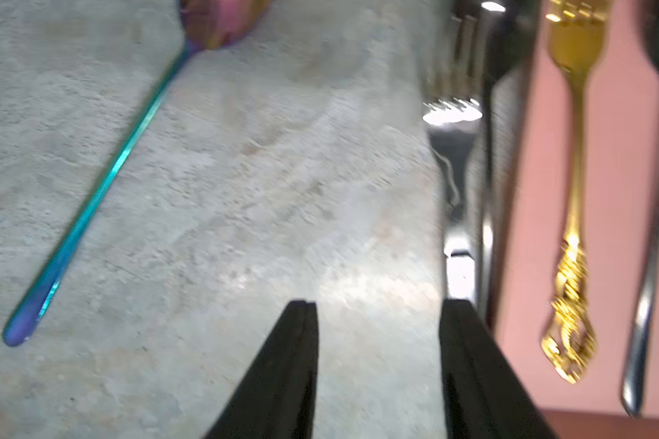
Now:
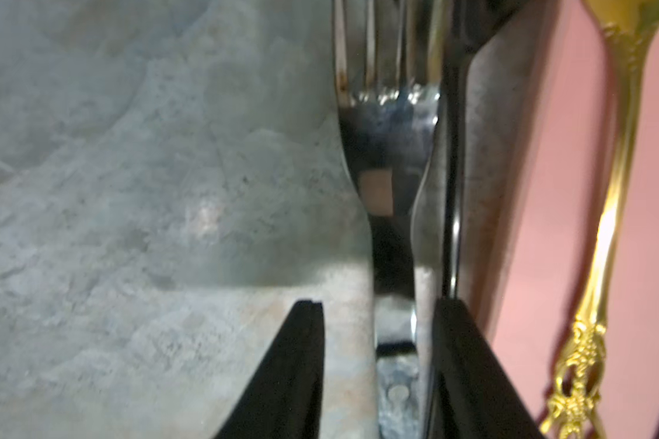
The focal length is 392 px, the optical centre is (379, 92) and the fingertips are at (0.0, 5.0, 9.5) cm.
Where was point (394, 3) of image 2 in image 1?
[456, 61]
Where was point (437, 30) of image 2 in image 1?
[478, 73]
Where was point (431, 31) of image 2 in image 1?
[475, 73]
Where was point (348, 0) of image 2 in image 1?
[434, 59]
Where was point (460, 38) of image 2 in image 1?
[491, 77]
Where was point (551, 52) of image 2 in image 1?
[535, 87]
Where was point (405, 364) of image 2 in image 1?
[464, 262]
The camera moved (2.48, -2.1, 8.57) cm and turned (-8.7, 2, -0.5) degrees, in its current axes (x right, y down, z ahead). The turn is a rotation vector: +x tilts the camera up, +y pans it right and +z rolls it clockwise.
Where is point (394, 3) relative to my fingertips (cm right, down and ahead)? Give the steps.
Same point in image 1: (456, 61)
Lens distortion: small
Without the rotation = (456, 61) rotated by (8.7, -2, 0.5) degrees = (444, 1)
Disparity in x = 444 − 394 = 50 px
Pixels from centre = 444 − 379 = 65 px
Depth = (focal length × move right − pixels from centre × move ahead) ÷ disparity = (392 × 2.48 − 65 × 8.57) ÷ 50 = (972.16 − 557.05) ÷ 50 = 415.11 ÷ 50 = 8.3 cm
Right of the camera = (x − centre x) × depth ÷ focal length = (394 − 379) × 8.3 ÷ 392 = 0.3 cm
Down from the camera = (y − centre y) × depth ÷ focal length = (3 − 92) × 8.3 ÷ 392 = -1.9 cm
From the fingertips = (right, down, depth) − fingertips = (0.3, -1.9, 8.3) − (0.0, 5.0, 9.5) = (0.3, -6.9, -1.2) cm
Would the fingertips close on that exact spot? no
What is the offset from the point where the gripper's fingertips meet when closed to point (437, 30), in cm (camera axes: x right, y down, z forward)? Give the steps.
Same point in image 1: (478, 73)
Lens distortion: small, but non-square pixels can throw off triangulation
Depth by eye ≈ 8.0 cm
Right of the camera = (x − centre x) × depth ÷ focal length = (437 − 379) × 8.0 ÷ 392 = 1.2 cm
Down from the camera = (y − centre y) × depth ÷ focal length = (30 − 92) × 8.0 ÷ 392 = -1.3 cm
From the fingertips = (right, down, depth) − fingertips = (1.2, -1.3, 8.0) − (0.0, 5.0, 9.5) = (1.2, -6.3, -1.5) cm
Would the fingertips close on that exact spot? no
